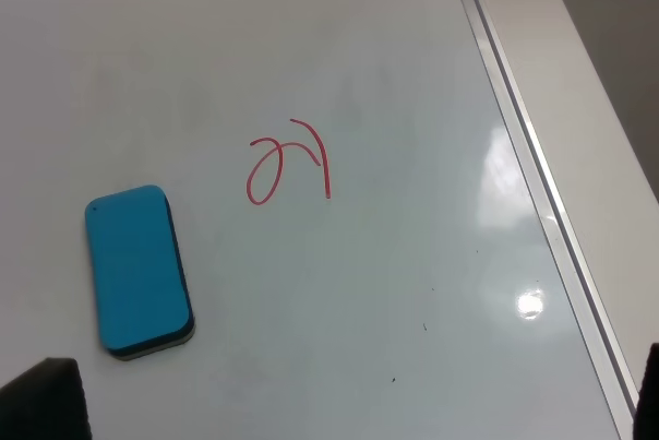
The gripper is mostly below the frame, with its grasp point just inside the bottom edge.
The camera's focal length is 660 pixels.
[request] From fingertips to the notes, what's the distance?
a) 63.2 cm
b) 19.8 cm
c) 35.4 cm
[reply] c) 35.4 cm
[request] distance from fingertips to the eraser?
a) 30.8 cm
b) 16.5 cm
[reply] a) 30.8 cm
